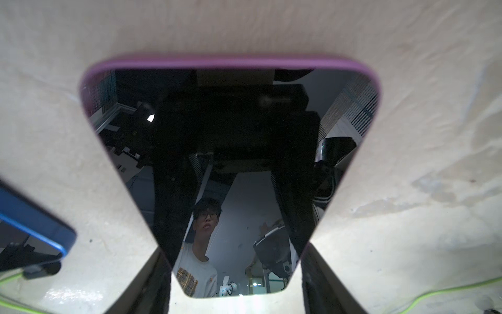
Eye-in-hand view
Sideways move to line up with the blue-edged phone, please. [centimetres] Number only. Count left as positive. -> 8.2
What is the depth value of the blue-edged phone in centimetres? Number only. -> 7.0
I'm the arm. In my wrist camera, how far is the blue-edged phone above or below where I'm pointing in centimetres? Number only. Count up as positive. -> 2.7
